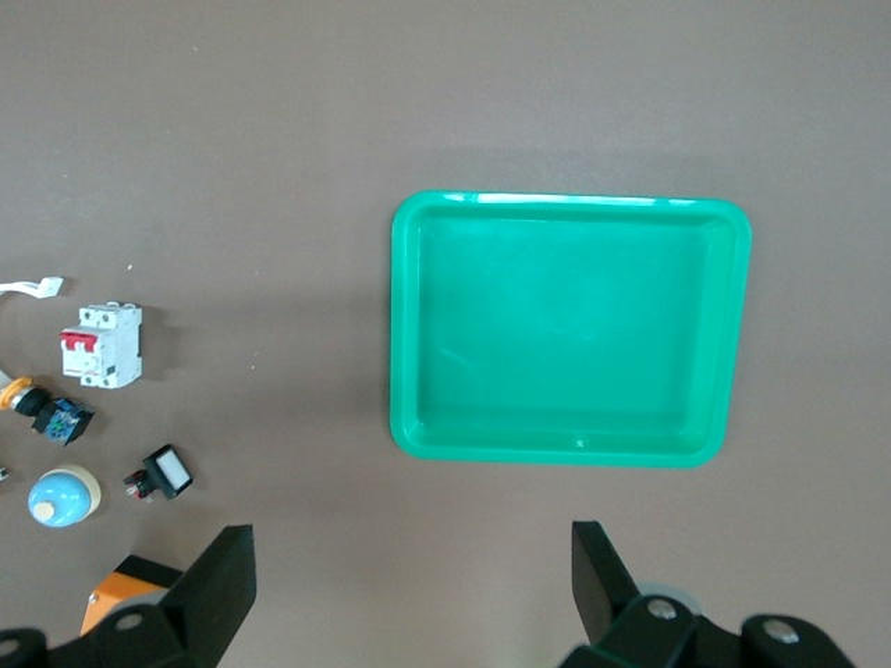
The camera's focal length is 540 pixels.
Disregarding distance from the camera, which is smaller: the green tray near (567, 323) or the circuit breaker near (100, 348)? Answer: The circuit breaker
Which horizontal direction does the circuit breaker near (100, 348) take toward the green tray near (567, 323) in this image, right or left? Answer: Right
